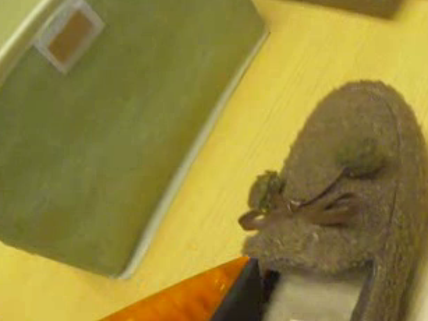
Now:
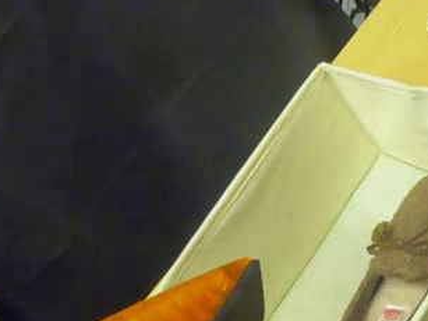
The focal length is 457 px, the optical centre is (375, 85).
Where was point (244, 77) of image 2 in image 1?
hidden
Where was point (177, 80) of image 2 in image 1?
hidden
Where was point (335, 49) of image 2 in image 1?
out of view
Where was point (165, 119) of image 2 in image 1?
out of view
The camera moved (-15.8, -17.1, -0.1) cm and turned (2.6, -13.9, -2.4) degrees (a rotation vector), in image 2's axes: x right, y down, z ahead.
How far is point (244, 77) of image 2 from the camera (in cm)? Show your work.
Same point in image 1: hidden, so can't triangulate
Estimated depth ≈ 100.7 cm
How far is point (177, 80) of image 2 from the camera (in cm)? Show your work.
Same point in image 1: hidden, so can't triangulate
Estimated depth ≈ 89.8 cm
